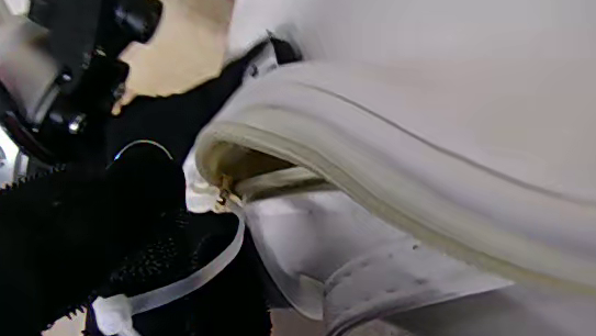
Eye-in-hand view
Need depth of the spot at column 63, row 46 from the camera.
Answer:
225 millimetres from the camera.
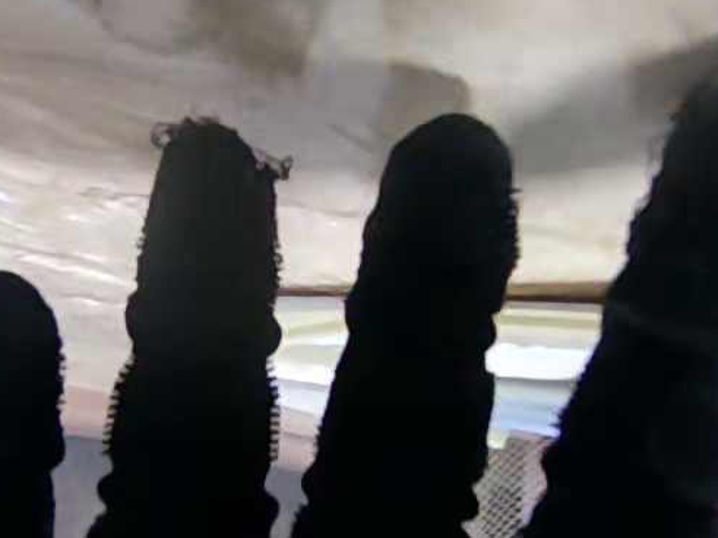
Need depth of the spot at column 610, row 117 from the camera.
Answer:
101 millimetres from the camera.
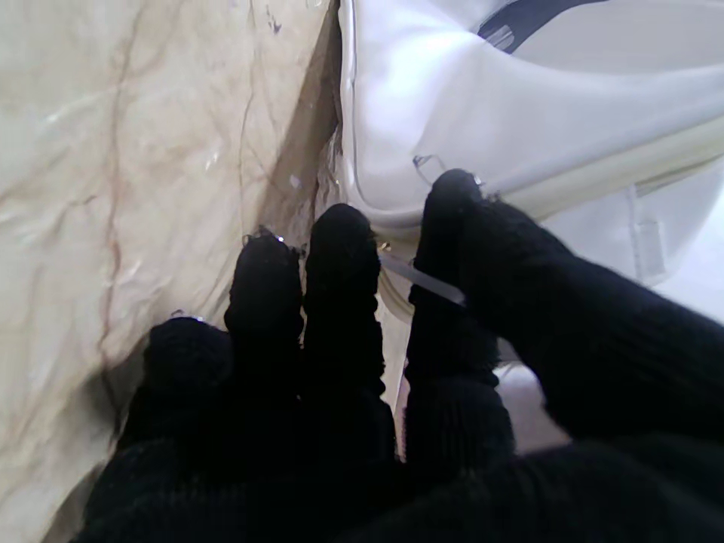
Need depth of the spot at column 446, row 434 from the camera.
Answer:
92 millimetres from the camera.
